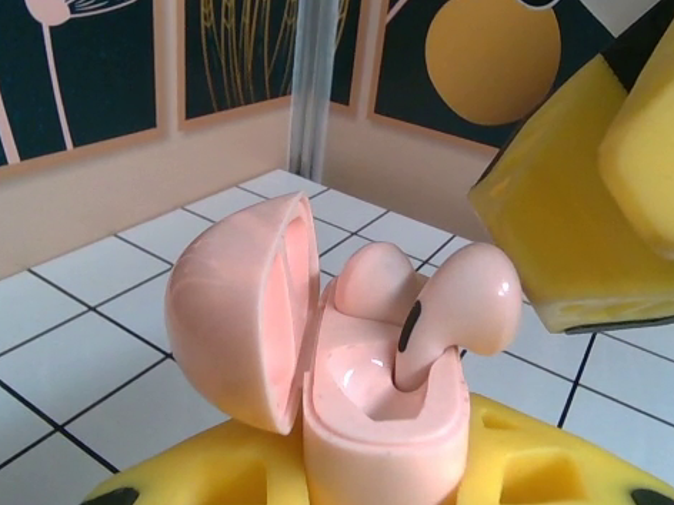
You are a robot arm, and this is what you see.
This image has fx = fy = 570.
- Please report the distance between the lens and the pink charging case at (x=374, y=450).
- ~0.061 meters
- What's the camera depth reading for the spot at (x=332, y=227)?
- ~0.722 meters
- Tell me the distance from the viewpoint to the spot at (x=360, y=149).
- ~0.850 meters
